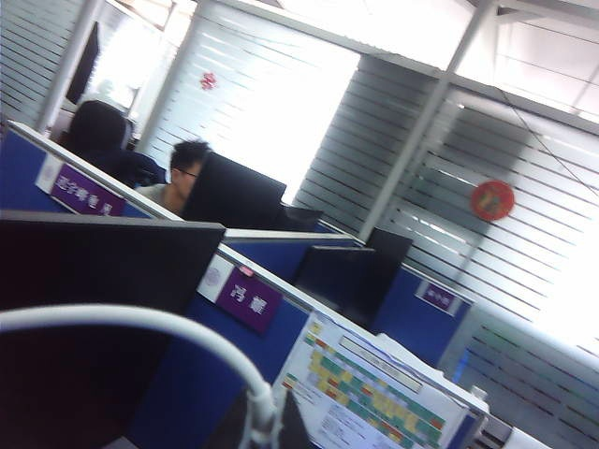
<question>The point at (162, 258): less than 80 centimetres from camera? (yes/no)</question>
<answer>Yes.</answer>
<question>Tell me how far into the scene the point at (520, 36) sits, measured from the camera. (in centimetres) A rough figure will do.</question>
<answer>Around 265 centimetres.</answer>
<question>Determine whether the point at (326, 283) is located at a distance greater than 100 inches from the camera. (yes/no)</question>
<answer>No.</answer>
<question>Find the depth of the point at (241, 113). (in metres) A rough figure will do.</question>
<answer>It's 2.20 metres away.</answer>
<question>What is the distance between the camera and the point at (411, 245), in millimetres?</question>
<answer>1732 millimetres, roughly.</answer>
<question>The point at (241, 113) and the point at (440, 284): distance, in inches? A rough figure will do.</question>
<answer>Somewhere around 51 inches.</answer>
